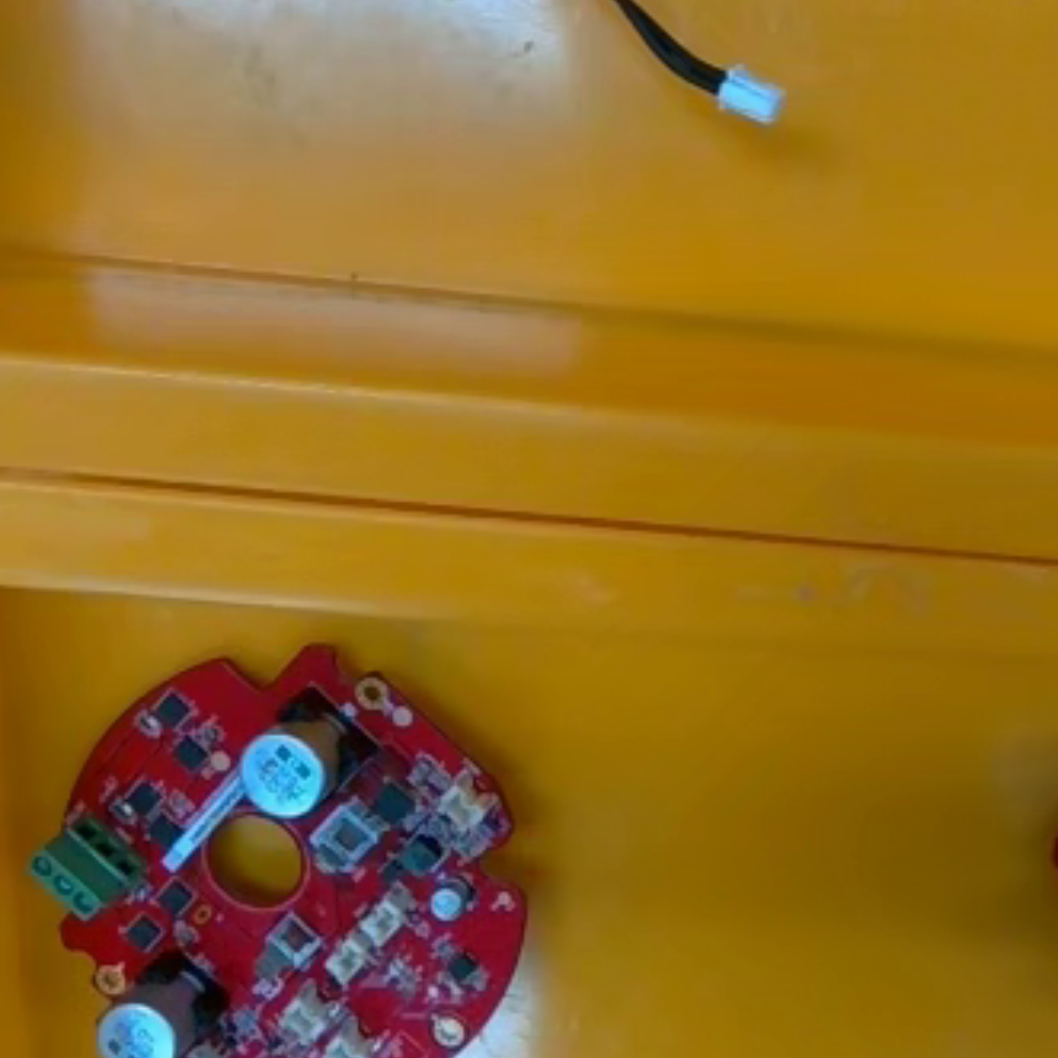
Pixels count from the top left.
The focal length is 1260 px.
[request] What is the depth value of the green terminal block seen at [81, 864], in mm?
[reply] 232 mm.
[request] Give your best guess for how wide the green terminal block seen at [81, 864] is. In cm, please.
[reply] 1.6 cm.
